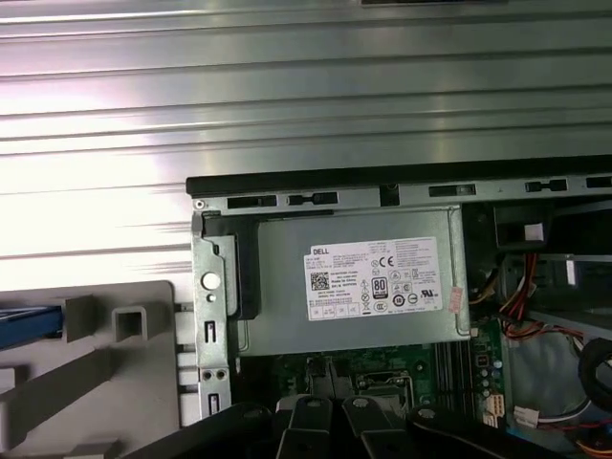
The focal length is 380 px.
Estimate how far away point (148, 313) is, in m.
0.330
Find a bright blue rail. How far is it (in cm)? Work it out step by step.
Location: (24, 325)
Opposite edges: (29, 307), (32, 342)
Size in the image = √((32 − 29)² + (342 − 307)²) = 35 px
Actual size ≈ 2.7 cm
Distance from the camera = focal length × actual size ÷ size in the image = 380 × 2.7 ÷ 35 = 29.3 cm
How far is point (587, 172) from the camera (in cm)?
21.2
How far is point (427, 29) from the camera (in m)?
0.385
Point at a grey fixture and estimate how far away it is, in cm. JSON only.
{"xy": [106, 386], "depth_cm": 35.7}
